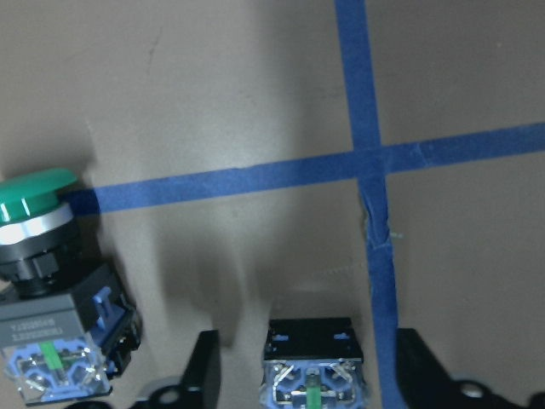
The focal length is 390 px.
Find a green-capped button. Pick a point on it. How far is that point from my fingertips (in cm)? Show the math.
Where the fingertips would meet: pixel (305, 347), depth ≈ 16.0 cm
Green-capped button: pixel (27, 196), depth ≈ 12.4 cm
Forward = object depth - fingertip depth = 12.4 - 16.0 = -3.6 cm
Right of the fingertips ≈ -9.0 cm
Down from the fingertips ≈ -6.1 cm
Straight-line distance = √(forward² + right² + down²) = √((-3.6)² + (-9.0)² + (-6.1)²) = 11.5 cm
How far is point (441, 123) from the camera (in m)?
0.14
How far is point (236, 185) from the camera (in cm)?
14.8
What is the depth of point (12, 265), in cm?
12.8
